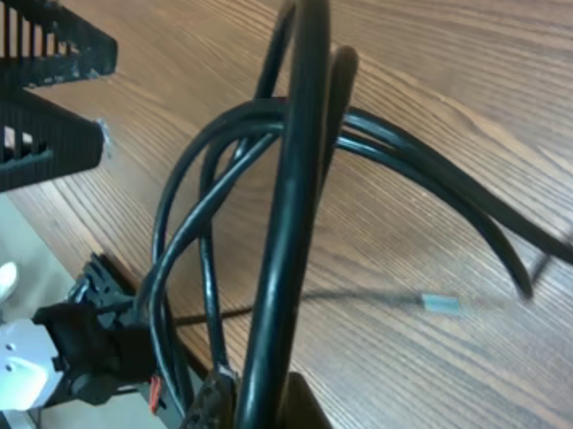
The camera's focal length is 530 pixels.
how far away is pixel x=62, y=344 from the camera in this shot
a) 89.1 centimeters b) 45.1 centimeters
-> b) 45.1 centimeters
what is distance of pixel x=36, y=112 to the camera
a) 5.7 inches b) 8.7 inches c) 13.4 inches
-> a) 5.7 inches
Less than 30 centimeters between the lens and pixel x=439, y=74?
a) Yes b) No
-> b) No
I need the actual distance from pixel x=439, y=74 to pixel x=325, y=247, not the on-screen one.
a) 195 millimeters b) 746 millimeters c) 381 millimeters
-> a) 195 millimeters
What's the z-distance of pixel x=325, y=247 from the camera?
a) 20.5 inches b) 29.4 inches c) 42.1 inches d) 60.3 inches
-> a) 20.5 inches
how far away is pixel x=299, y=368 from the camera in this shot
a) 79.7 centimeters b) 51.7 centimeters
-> b) 51.7 centimeters
